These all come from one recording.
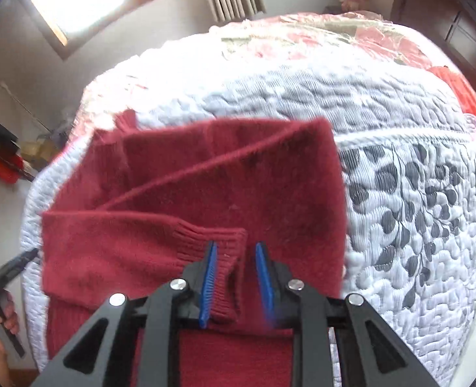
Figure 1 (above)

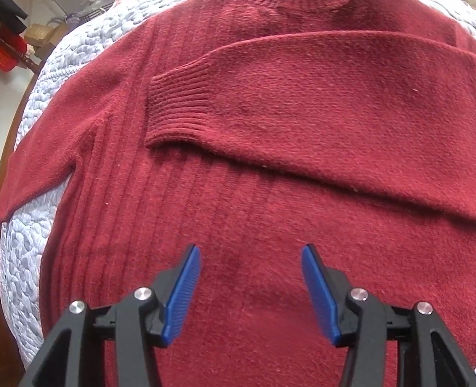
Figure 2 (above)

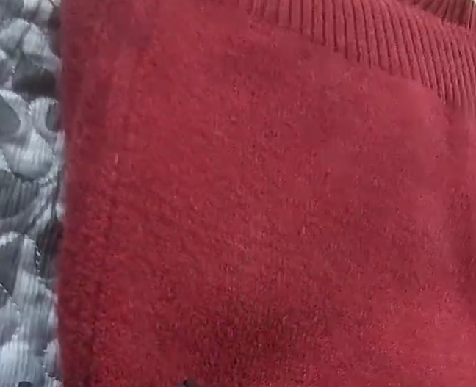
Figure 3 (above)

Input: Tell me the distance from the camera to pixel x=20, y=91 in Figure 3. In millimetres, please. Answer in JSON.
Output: {"estimate_mm": 174}
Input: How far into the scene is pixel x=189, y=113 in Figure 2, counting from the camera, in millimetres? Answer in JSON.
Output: {"estimate_mm": 198}
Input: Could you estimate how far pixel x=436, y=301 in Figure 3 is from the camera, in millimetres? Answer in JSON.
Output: {"estimate_mm": 197}
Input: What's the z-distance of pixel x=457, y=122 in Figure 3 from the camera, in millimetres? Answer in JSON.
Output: {"estimate_mm": 250}
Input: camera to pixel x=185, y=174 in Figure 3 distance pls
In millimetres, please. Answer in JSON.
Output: {"estimate_mm": 159}
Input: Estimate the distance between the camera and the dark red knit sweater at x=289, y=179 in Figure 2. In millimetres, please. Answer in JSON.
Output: {"estimate_mm": 170}
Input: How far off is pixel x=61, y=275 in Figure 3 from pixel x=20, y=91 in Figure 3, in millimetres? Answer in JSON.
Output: {"estimate_mm": 92}
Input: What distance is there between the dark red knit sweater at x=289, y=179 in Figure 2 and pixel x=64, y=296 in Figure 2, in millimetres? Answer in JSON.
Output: {"estimate_mm": 260}
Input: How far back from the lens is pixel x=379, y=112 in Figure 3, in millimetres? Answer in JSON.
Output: {"estimate_mm": 223}
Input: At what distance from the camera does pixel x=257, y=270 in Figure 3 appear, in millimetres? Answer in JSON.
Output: {"estimate_mm": 159}
